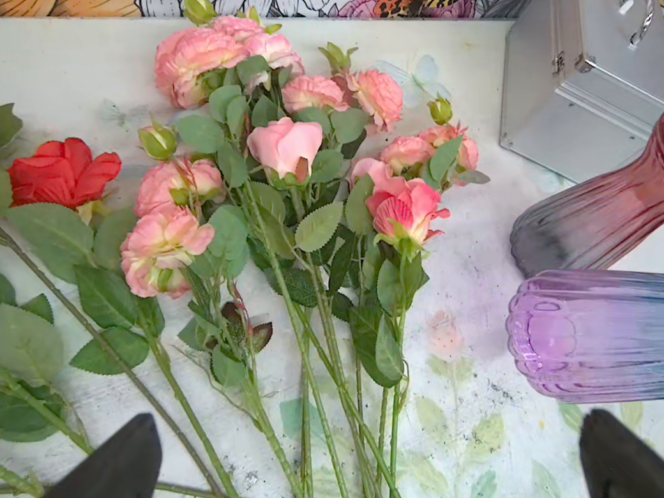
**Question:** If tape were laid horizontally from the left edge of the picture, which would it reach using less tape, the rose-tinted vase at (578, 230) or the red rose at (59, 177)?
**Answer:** The red rose.

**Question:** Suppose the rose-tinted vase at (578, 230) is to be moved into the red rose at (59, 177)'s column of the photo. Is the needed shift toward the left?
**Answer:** Yes.

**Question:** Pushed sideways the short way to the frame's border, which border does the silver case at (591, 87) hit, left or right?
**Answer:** Right.

